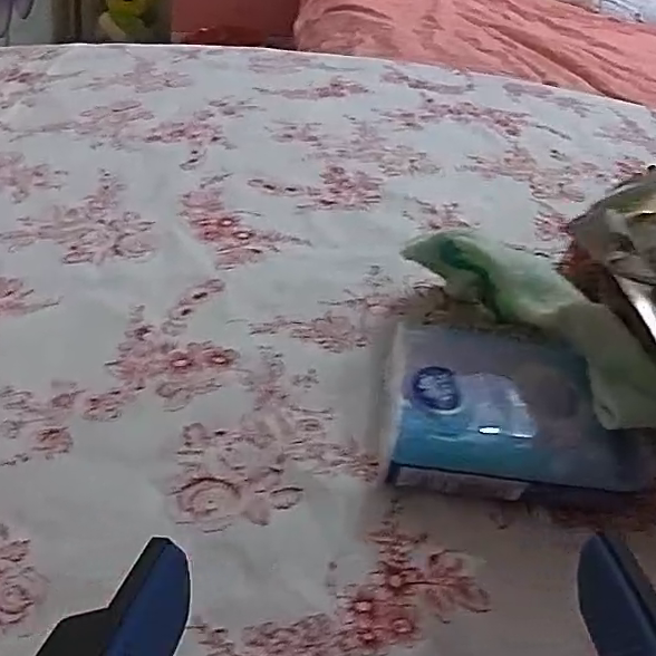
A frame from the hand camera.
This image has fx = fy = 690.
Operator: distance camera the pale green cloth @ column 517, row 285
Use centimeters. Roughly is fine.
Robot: roughly 20 centimeters
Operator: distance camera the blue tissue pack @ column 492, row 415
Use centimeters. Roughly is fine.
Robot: roughly 19 centimeters
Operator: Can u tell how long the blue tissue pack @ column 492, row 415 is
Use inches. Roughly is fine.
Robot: roughly 3 inches
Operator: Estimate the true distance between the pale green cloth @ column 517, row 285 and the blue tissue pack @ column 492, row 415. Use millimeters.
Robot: roughly 42 millimeters
